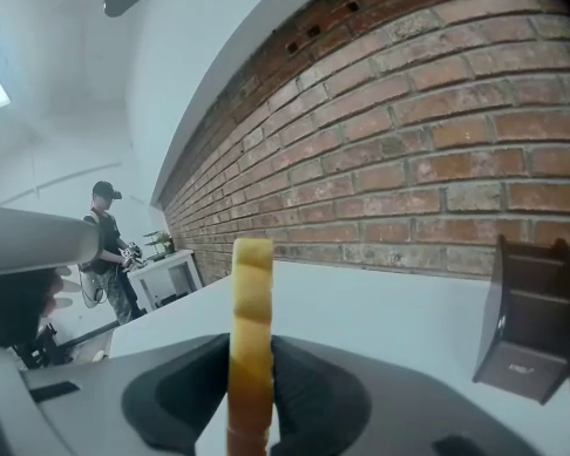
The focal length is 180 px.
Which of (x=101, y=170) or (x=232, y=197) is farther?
(x=101, y=170)

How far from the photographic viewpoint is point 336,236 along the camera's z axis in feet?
1.575

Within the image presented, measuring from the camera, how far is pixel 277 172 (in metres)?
0.565

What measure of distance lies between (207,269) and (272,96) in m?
1.215

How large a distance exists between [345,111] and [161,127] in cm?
99.3

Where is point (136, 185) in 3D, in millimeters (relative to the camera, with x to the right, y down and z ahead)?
(-1893, -617, 1831)

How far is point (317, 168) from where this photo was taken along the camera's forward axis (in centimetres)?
46.8

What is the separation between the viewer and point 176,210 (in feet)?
4.837

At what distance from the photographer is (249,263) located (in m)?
0.094

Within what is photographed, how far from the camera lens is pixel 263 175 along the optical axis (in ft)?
1.994

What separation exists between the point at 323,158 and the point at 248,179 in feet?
1.058

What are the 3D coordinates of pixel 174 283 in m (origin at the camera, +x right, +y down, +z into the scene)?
(-1.480, 0.723, 2.015)

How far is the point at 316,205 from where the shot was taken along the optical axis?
50.1 centimetres

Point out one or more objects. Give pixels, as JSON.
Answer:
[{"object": "person", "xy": [107, 246]}, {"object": "bread", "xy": [250, 339]}]

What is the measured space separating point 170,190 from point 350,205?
5.258 feet

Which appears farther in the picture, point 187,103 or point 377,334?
point 187,103

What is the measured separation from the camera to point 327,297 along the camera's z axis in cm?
36.4

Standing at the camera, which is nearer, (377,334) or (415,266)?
(377,334)
